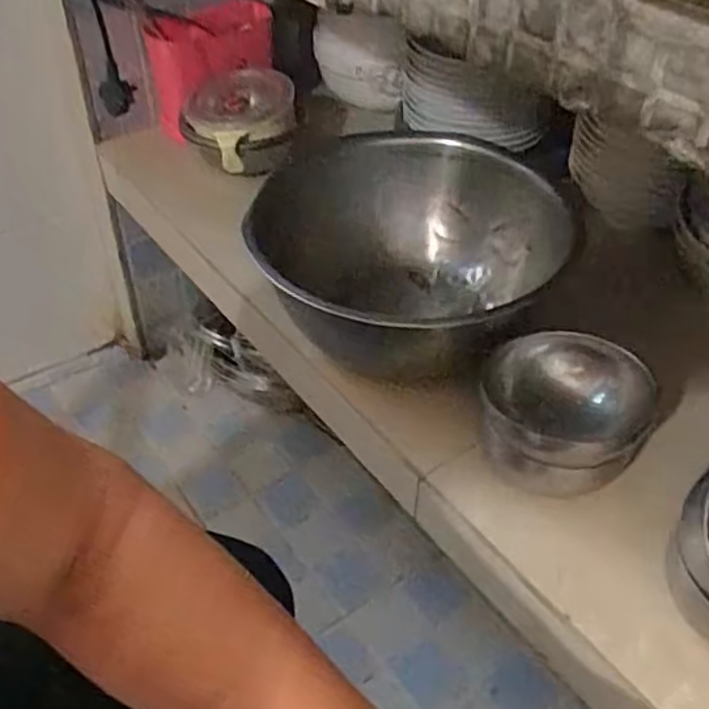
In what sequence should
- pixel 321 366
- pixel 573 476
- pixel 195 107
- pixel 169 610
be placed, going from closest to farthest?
1. pixel 169 610
2. pixel 573 476
3. pixel 321 366
4. pixel 195 107

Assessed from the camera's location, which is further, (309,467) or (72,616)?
(309,467)

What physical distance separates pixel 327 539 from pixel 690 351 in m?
0.53

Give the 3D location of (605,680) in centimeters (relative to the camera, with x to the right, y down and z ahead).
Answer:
(16.4, 21.4, 49.0)

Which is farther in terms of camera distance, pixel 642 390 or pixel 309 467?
pixel 309 467

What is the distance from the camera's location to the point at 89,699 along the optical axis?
652mm

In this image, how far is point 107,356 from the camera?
1.25 meters

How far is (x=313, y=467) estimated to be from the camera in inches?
41.11

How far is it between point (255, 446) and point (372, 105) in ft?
1.66

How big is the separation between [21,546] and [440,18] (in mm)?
330

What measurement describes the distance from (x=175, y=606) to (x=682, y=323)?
53.8 centimetres

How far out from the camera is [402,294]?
2.581 ft

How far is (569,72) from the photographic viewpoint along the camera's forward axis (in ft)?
1.10

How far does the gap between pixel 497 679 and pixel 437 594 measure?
11.7cm

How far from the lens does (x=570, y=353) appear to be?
22.10 inches

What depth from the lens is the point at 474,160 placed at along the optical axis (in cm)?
70.6

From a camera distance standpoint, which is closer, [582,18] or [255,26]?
[582,18]

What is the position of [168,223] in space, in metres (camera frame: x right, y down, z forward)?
(-0.211, -0.149, 0.848)

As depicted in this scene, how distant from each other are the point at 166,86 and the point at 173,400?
1.585ft

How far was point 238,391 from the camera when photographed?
3.708 feet

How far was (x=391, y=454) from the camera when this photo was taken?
61.9 cm

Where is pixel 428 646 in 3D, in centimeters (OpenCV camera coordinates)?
(8.9, 35.2, 90.0)

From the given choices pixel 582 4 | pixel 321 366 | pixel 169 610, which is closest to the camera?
pixel 582 4
